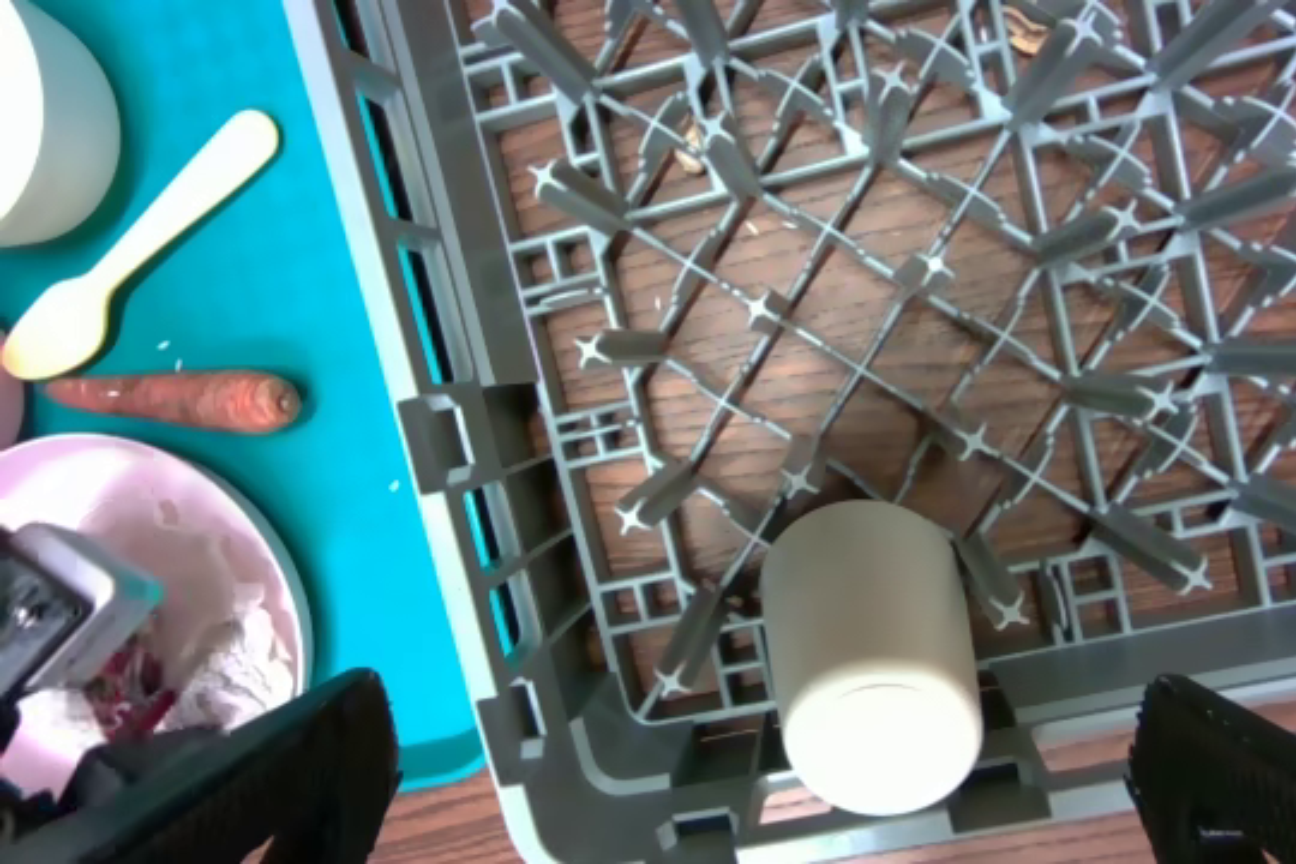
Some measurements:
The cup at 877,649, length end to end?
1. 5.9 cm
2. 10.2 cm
2.

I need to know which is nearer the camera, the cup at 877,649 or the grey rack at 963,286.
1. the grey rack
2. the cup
2.

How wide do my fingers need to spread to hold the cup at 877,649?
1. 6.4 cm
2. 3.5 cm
1.

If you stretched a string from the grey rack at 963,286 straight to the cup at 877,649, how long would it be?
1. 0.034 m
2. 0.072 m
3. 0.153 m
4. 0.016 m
3.

